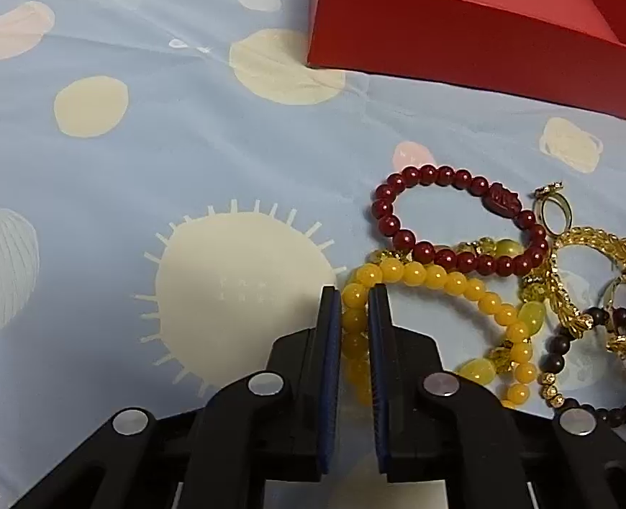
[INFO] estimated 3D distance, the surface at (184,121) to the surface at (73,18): 10 cm
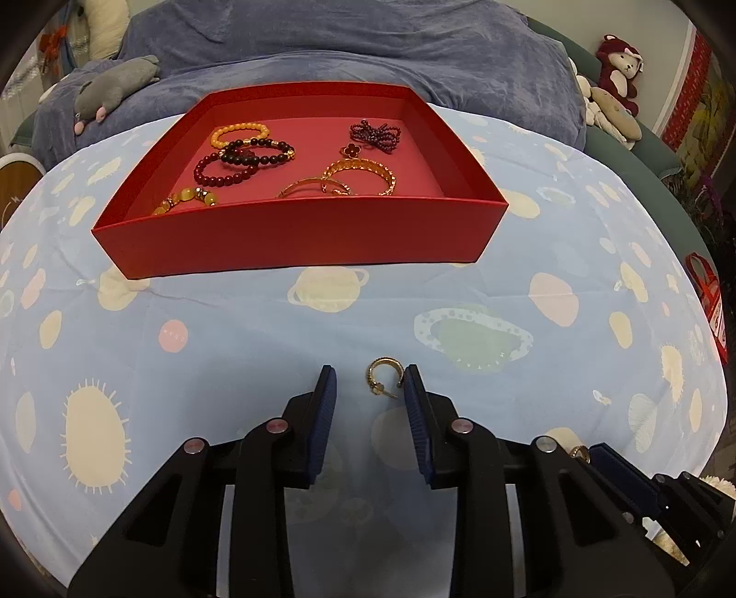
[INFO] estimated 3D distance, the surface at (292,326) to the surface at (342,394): 4 cm
